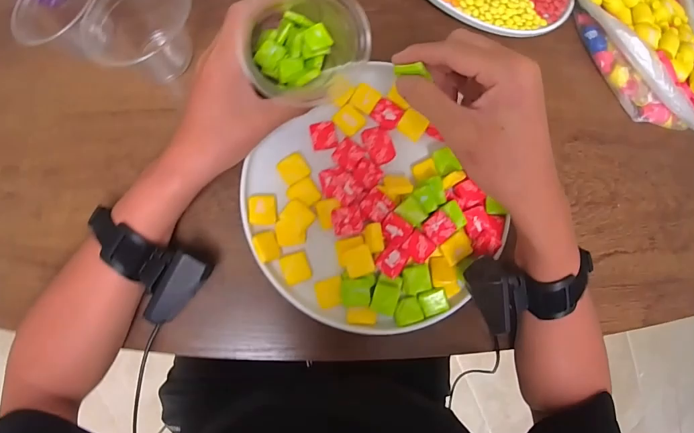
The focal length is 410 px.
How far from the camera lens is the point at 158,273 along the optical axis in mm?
300

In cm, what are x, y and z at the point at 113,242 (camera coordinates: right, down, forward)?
(-17.4, 2.0, 27.4)

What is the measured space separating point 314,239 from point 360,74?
0.149 m

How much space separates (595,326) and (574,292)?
2.84 inches

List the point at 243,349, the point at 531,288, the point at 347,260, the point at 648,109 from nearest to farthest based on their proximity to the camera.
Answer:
the point at 531,288 → the point at 347,260 → the point at 648,109 → the point at 243,349

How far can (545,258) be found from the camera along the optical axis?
261 millimetres

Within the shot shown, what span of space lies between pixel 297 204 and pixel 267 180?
0.034 meters

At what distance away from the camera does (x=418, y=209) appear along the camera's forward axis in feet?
1.077

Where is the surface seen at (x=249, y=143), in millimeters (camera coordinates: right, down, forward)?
(-73, -55, 303)

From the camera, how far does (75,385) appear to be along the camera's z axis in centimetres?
27.3

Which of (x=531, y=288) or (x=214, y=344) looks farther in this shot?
(x=214, y=344)

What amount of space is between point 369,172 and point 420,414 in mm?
351

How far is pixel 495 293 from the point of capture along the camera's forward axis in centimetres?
29.5

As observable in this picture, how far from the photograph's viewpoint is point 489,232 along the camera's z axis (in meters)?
0.336

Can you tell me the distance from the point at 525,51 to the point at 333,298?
32.5 centimetres

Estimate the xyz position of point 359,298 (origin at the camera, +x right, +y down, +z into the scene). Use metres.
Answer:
(0.010, 0.065, 0.325)

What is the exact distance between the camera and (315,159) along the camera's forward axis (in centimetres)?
34.3

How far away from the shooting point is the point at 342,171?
0.338 metres

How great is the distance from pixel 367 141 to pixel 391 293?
129mm

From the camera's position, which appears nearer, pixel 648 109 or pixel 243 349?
pixel 648 109

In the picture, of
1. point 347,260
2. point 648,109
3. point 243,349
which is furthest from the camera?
point 243,349

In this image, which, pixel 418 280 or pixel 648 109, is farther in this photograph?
pixel 648 109

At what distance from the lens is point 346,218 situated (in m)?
0.329
